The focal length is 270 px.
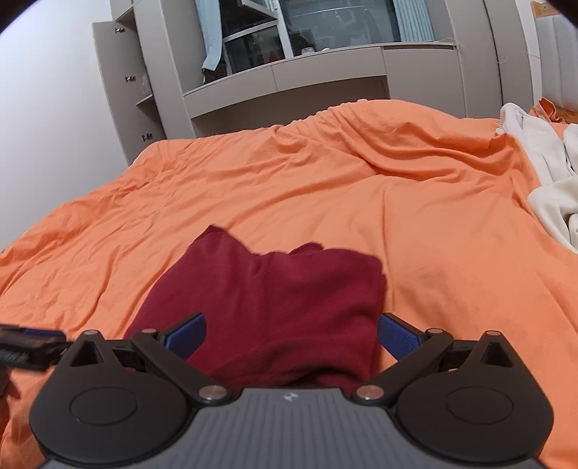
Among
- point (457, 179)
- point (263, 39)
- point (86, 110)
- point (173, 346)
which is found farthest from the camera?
point (263, 39)

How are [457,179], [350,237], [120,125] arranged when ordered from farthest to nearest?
[120,125] → [457,179] → [350,237]

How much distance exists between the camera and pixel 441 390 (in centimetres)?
5.2

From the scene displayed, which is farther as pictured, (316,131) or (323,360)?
(316,131)

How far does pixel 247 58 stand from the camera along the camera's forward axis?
6.440 ft

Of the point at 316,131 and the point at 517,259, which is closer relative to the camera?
the point at 517,259

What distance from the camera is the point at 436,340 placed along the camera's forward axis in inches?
3.13

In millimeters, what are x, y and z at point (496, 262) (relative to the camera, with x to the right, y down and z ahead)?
(210, 13, 215)

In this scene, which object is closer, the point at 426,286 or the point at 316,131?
the point at 426,286

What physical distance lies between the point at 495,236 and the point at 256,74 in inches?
64.76

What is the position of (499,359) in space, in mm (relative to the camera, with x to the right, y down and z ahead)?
(71, 37, 66)

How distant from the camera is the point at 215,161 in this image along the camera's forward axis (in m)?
0.912

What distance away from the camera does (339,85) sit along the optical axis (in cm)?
145.2

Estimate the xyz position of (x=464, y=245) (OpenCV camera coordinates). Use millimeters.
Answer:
(192, -6, 252)

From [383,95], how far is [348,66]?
31.7 centimetres

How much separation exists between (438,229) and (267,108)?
5.792 ft

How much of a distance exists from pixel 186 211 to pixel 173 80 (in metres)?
1.547

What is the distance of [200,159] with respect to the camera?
1000mm

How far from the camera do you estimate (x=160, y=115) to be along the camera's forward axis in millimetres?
1694

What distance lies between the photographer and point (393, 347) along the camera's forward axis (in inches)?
4.40

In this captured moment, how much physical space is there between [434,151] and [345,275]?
0.455 metres

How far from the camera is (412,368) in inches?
2.57

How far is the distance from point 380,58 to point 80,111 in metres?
2.015
